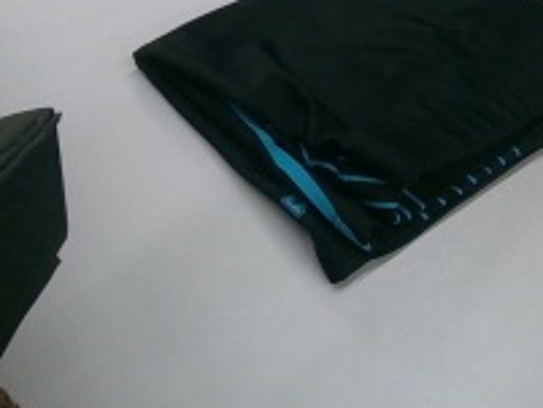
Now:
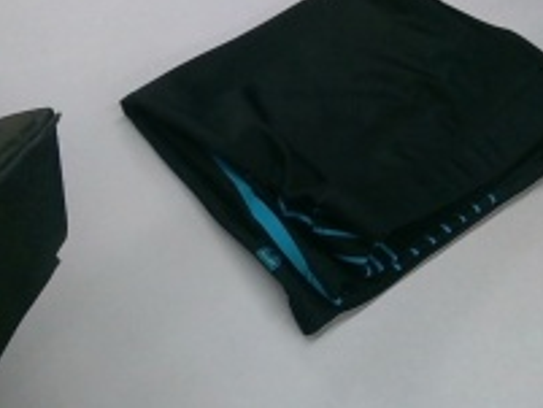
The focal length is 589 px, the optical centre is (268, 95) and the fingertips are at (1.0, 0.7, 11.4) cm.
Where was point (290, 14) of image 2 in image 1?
out of view
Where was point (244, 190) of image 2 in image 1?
[265, 139]
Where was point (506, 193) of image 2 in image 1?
[530, 147]
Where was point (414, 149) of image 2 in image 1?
[437, 101]
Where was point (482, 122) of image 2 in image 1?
[504, 76]
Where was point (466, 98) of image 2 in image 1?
[487, 53]
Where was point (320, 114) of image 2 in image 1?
[340, 67]
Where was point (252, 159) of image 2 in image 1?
[273, 108]
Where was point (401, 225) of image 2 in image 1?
[429, 171]
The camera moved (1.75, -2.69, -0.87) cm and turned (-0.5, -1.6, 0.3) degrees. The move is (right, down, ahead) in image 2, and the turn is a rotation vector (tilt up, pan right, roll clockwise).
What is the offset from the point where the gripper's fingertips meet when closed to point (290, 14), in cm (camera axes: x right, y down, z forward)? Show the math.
In image 1: out of view, so can't triangulate
Depth by eye ~ 36.7 cm
Right of the camera = (x - centre x) * depth / focal length = (290 - 268) * 36.7 / 589 = 1.4 cm
Down from the camera = (y - centre y) * depth / focal length = (14 - 95) * 36.7 / 589 = -5.0 cm
Offset = (right, down, depth) - fingertips = (1.4, -5.0, 36.7) - (1.0, 0.7, 11.4) = (0.4, -5.7, 25.3) cm
Between the fingers? no
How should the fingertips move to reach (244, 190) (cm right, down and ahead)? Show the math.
In image 1: (265, 139)
Lens distortion: small
Without the rotation = (265, 139) rotated by (0.5, 1.6, -0.3) degrees = (282, 134)
Disparity in y = 134 - 190 = -56 px
Pixels from centre = 134 - 95 = 39 px
Depth = (focal length * move down - pixels from centre * move ahead) / disparity = (589 * (-2.69) - 39 * (-0.87)) / (-56) = (-1584.41 - (-33.93)) / (-56) = -1550.48 / (-56) = 27.7 cm
Right of the camera = (x - centre x) * depth / focal length = (244 - 268) * 27.7 / 589 = -1.1 cm
Down from the camera = (y - centre y) * depth / focal length = (190 - 95) * 27.7 / 589 = 4.5 cm
Offset = (right, down, depth) - fingertips = (-1.1, 4.5, 27.7) - (1.0, 0.7, 11.4) = (-2.1, 3.8, 16.3) cm
Between the fingers? no
